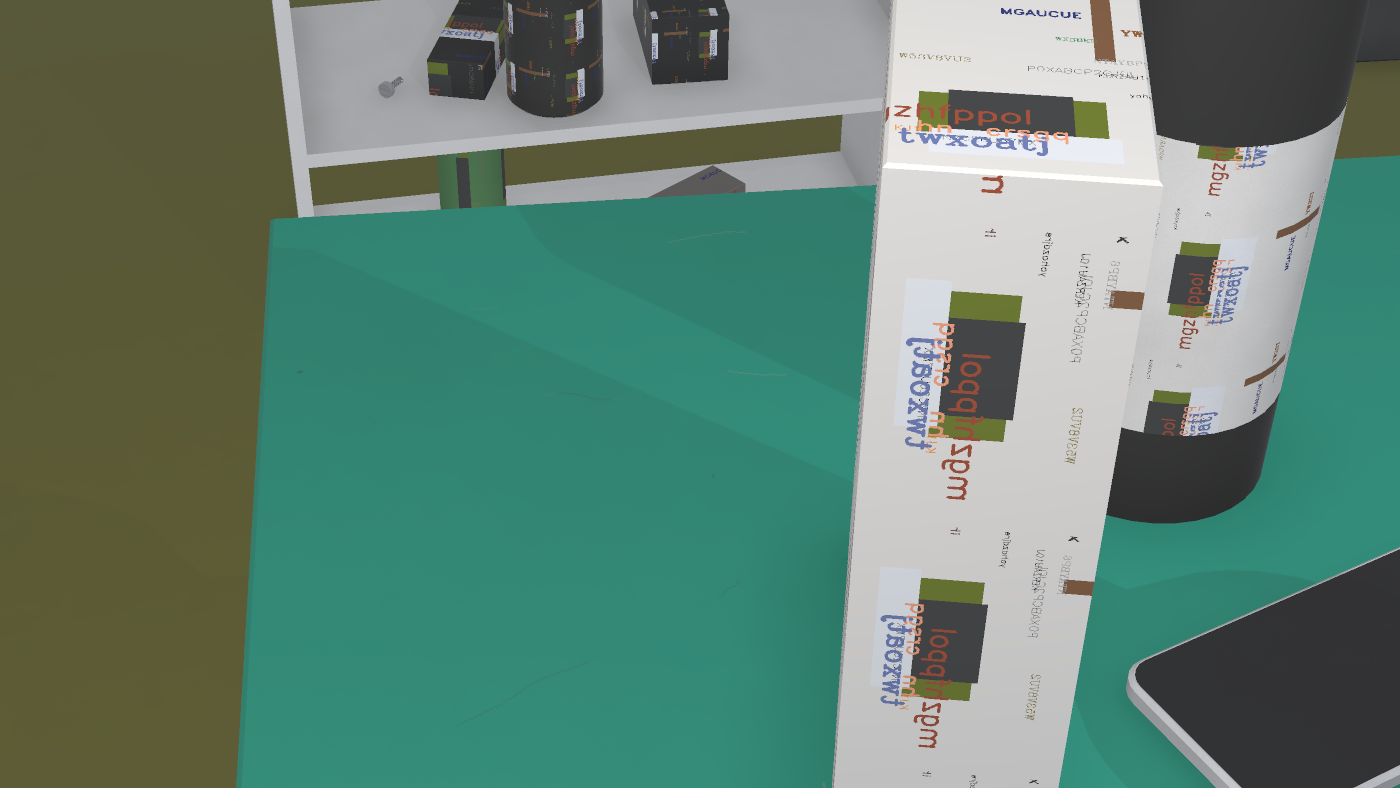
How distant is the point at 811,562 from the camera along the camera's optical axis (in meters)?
0.734

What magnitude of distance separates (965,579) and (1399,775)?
9.81 inches

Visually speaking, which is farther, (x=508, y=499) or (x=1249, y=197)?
(x=508, y=499)

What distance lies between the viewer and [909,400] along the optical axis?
0.444m

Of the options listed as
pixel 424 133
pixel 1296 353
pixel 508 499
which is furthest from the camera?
pixel 424 133

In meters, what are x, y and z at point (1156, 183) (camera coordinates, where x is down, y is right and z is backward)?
(-0.040, 0.087, -0.406)

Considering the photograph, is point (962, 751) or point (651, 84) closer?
point (962, 751)

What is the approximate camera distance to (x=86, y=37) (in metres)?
2.468

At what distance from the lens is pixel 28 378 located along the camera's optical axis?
1.958 m

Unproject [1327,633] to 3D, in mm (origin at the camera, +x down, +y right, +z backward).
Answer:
(79, 206, -698)

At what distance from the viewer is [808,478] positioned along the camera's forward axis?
769mm

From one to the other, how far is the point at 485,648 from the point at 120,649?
1.066 m

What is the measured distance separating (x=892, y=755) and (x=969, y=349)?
12.2cm

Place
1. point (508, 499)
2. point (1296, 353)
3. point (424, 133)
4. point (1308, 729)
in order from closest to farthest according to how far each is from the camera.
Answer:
point (1308, 729) → point (508, 499) → point (1296, 353) → point (424, 133)

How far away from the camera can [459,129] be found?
6.100 feet

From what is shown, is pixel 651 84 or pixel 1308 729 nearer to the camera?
pixel 1308 729

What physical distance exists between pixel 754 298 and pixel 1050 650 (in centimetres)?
39.0

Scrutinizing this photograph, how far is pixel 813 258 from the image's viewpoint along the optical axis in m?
0.880

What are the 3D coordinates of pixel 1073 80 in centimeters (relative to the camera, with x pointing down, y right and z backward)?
(-6.4, 7.7, -43.6)

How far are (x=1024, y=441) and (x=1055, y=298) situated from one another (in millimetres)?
37

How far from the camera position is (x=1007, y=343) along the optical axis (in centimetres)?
43.2

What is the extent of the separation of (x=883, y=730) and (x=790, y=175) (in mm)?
1751

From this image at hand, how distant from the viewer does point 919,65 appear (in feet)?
1.444
